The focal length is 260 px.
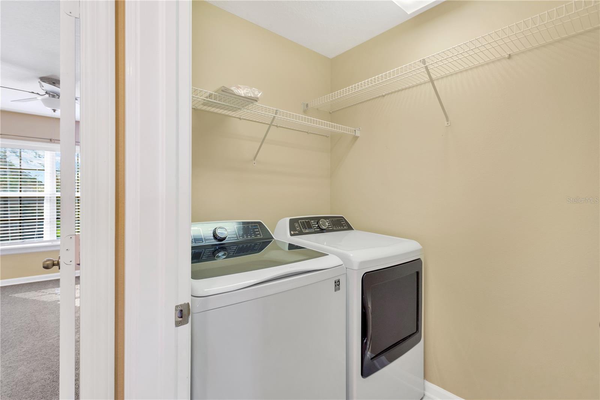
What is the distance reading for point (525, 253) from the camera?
1.33 meters

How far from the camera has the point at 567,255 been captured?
4.00 feet

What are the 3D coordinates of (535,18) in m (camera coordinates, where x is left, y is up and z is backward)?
(-1.17, 0.90, -1.30)

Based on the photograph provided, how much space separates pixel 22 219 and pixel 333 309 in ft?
4.97

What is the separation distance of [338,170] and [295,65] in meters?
0.94

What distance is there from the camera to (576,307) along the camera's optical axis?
3.95 ft

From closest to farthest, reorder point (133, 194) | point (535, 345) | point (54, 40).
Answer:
point (133, 194), point (54, 40), point (535, 345)

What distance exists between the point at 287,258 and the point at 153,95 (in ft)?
2.70

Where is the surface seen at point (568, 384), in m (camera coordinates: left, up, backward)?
(-1.25, -0.86, -1.22)

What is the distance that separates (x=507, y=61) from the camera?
1.40 m

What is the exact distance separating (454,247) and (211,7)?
2181 mm

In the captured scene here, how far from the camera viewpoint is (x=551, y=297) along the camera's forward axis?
127 cm

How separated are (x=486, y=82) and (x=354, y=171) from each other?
39.6 inches

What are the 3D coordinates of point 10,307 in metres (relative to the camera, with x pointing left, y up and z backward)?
(2.75, -1.02, -2.49)

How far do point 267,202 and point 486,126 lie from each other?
4.80 ft

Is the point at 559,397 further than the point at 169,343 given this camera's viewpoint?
Yes

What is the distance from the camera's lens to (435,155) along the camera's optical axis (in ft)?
5.47

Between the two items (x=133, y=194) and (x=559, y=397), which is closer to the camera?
(x=133, y=194)

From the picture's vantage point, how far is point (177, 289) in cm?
73

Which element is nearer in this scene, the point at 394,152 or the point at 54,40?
the point at 54,40

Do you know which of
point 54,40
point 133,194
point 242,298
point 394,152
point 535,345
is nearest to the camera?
point 133,194

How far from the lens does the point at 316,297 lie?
1.12 m

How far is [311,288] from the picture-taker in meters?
1.10
